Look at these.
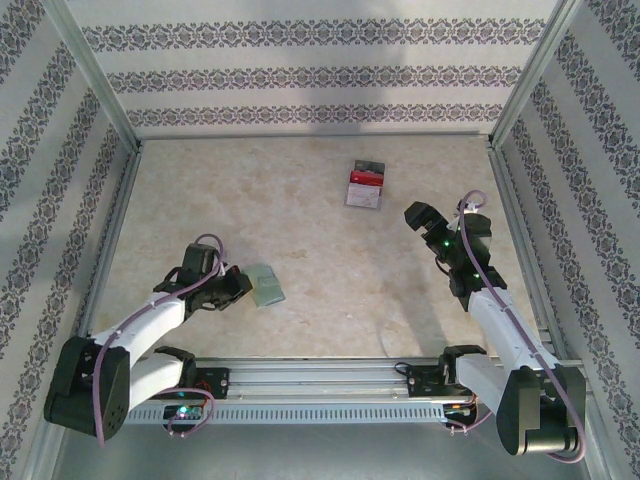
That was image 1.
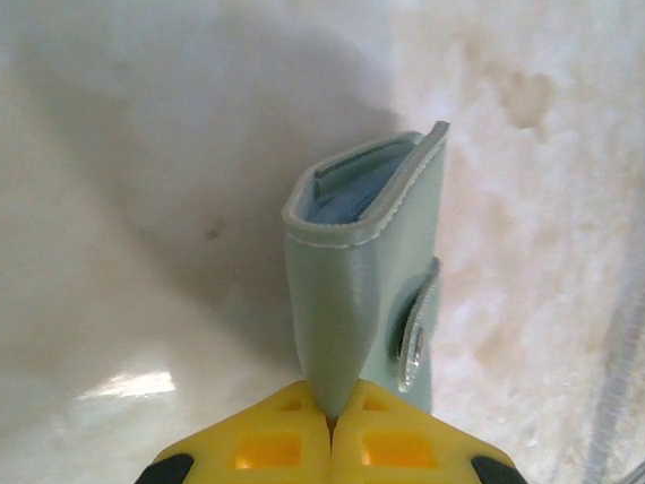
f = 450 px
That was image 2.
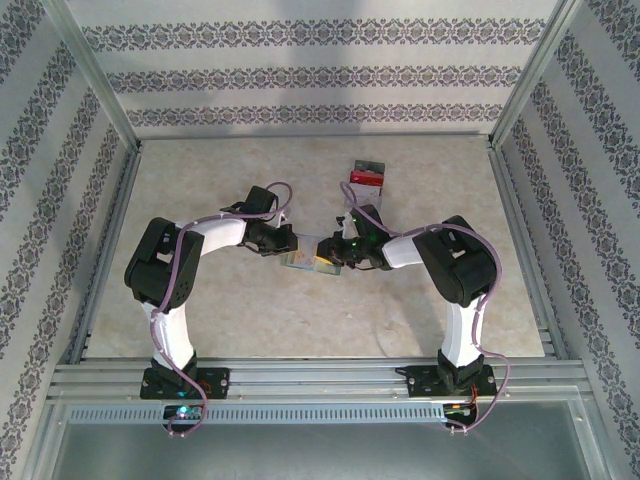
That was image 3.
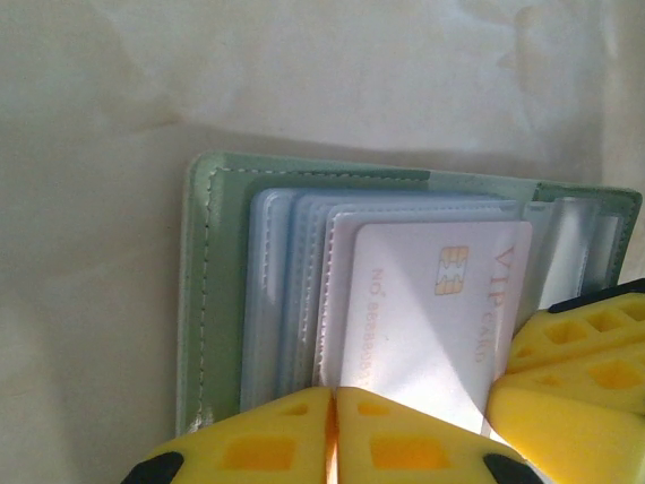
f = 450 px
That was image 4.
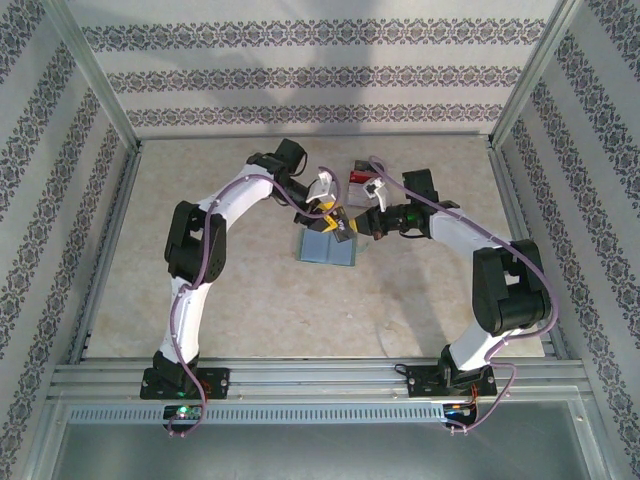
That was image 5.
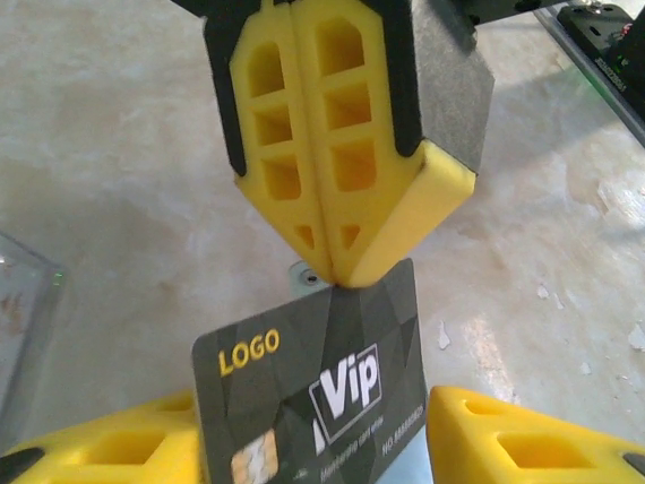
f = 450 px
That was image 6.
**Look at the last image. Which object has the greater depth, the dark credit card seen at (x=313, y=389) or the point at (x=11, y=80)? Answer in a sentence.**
Of the dark credit card seen at (x=313, y=389) and the point at (x=11, y=80), the one sitting further away is the point at (x=11, y=80).

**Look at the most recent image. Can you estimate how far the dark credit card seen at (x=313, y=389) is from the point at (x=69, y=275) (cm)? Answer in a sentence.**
The direct distance between the point at (x=69, y=275) and the dark credit card seen at (x=313, y=389) works out to 20.6cm.

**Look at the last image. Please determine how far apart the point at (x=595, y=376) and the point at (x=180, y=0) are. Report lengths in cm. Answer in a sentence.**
The distance of the point at (x=595, y=376) from the point at (x=180, y=0) is about 25.9cm.

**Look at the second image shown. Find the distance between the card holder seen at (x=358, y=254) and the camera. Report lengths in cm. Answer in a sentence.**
The card holder seen at (x=358, y=254) sits 7.1cm from the camera.

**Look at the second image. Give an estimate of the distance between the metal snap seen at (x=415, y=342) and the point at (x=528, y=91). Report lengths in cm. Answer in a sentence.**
The straight-line distance between the metal snap seen at (x=415, y=342) and the point at (x=528, y=91) is 12.9cm.

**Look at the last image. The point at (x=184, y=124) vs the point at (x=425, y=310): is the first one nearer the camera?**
No

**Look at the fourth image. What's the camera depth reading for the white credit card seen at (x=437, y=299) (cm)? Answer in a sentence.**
The white credit card seen at (x=437, y=299) sits 9.6cm from the camera.

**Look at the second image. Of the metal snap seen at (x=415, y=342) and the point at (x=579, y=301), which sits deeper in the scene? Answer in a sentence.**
Between the metal snap seen at (x=415, y=342) and the point at (x=579, y=301), the more distant from the lens is the point at (x=579, y=301).

